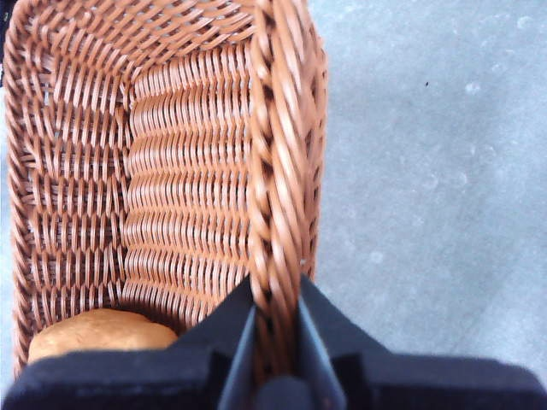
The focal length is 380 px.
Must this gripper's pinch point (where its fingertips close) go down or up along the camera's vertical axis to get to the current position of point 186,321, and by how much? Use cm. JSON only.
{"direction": "down", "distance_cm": 3.5}

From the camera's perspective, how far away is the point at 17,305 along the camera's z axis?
7.81 inches

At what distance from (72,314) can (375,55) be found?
1.153 feet

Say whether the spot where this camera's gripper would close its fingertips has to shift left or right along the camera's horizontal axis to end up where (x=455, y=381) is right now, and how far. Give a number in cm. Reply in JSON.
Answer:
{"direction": "right", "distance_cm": 2.5}

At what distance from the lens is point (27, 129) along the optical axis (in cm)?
20.4

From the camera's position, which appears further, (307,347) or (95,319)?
(95,319)

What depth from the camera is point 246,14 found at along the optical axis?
0.18 m

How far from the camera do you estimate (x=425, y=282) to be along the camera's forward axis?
32.4 centimetres

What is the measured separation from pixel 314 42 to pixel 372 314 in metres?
0.26

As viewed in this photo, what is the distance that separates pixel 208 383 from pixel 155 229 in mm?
169

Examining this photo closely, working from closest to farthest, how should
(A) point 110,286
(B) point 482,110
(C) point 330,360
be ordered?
(C) point 330,360 < (A) point 110,286 < (B) point 482,110

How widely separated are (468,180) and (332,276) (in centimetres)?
14.6

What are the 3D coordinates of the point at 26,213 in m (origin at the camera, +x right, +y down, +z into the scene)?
(-0.133, 0.005, 0.203)

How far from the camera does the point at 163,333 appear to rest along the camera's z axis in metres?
0.19

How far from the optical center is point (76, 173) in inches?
8.73

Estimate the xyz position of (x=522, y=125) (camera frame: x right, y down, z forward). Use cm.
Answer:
(21.5, -6.9, 34.4)

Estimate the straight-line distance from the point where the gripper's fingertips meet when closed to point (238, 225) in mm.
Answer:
55

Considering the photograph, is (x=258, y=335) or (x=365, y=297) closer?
(x=258, y=335)

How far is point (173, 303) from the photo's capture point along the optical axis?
0.21m

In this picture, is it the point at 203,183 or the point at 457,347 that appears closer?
the point at 203,183

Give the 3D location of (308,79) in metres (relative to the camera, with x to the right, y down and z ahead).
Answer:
(0.008, -0.034, 0.107)

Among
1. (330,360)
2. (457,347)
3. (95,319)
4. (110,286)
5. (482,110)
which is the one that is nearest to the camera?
(330,360)

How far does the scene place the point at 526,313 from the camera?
0.991 ft

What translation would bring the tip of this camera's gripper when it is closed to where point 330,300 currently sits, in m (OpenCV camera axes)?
(0.044, 0.058, 0.203)

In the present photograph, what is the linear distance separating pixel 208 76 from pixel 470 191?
249 mm

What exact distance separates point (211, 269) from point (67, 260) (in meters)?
0.09

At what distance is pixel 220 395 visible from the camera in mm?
73
